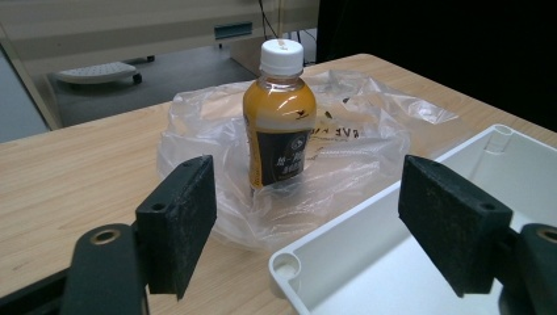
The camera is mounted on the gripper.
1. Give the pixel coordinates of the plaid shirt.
not in frame
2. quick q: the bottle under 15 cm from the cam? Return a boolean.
false
